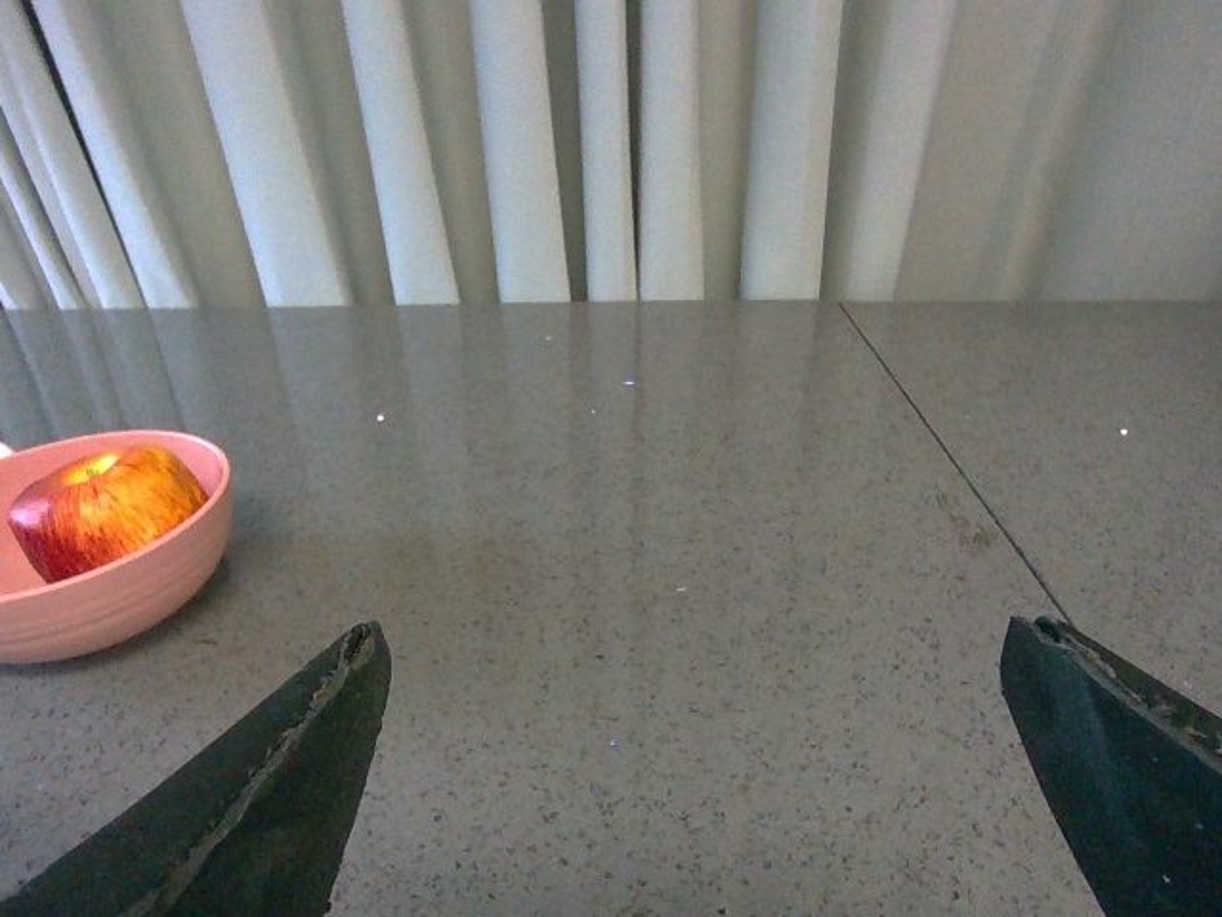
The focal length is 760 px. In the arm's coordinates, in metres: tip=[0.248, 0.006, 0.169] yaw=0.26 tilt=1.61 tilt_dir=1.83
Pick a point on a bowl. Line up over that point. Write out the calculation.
Bowl: pixel (86, 612)
Going straight down, the gripper lands: below the image
Error right in the image ≈ -0.211 m
Error up in the image ≈ 0.149 m
Image right, in the arm's axes = (cos(yaw), sin(yaw)) = (cos(0.26), sin(0.26)) = (0.966, 0.257)
Image up, in the arm's axes = (-sin(yaw), cos(yaw)) = (-0.257, 0.966)
Move = error right · image right + error up · image up = -0.211 · (0.966, 0.257) + 0.149 · (-0.257, 0.966) = (-0.242, 0.090) m
Target = tip + move = (0.248, 0.006) + (-0.242, 0.090) = (0.006, 0.096) m
Length of the move = √((-0.242)² + 0.090²) = 0.258 m
Lined up to begin with (within 0.02 m)? 0.258 ≥ 0.02, so no
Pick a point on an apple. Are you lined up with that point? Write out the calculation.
Apple: pixel (100, 507)
Going straight down, the gripper lands: below the image
Error right in the image ≈ -0.218 m
Error up in the image ≈ 0.184 m
Image right, in the arm's axes = (cos(yaw), sin(yaw)) = (cos(0.26), sin(0.26)) = (0.966, 0.257)
Image up, in the arm's axes = (-sin(yaw), cos(yaw)) = (-0.257, 0.966)
Move = error right · image right + error up · image up = -0.218 · (0.966, 0.257) + 0.184 · (-0.257, 0.966) = (-0.258, 0.122) m
Target = tip + move = (0.248, 0.006) + (-0.258, 0.122) = (-0.010, 0.128) m
Length of the move = √((-0.258)² + 0.122²) = 0.285 m
Lined up (within 0.02 m)? 0.285 ≥ 0.02, so no
